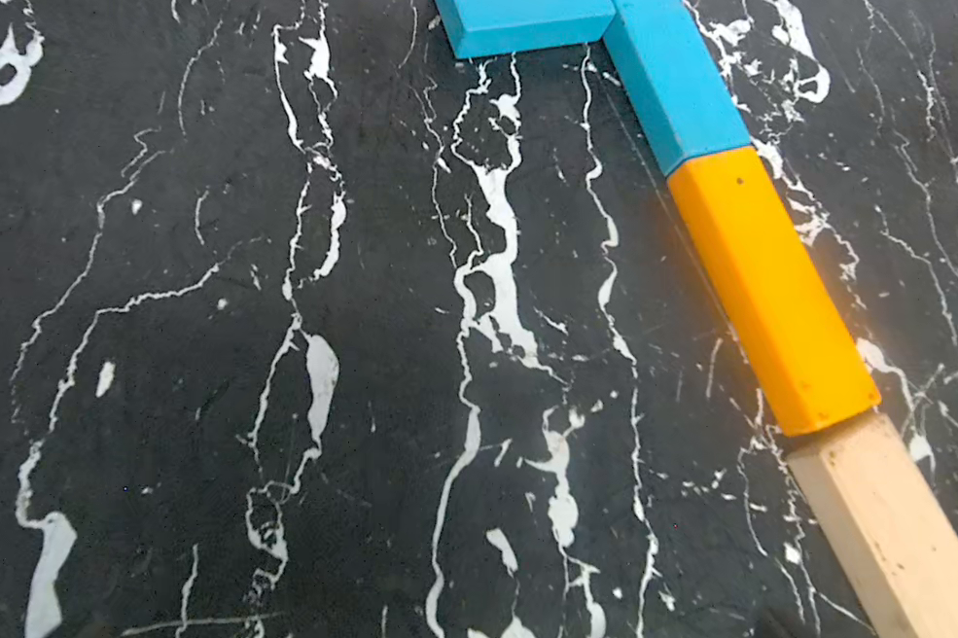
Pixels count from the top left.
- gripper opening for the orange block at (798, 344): 3.1 cm
